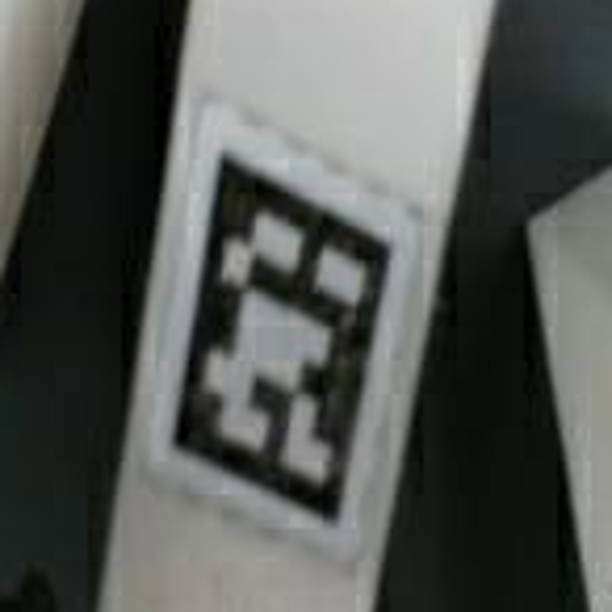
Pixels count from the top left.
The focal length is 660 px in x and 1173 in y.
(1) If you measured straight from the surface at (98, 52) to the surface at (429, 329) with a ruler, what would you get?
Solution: About 2.2 inches.
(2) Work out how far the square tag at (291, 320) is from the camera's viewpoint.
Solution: About 2.9 inches.
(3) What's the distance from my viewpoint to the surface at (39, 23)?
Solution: About 3.0 inches.
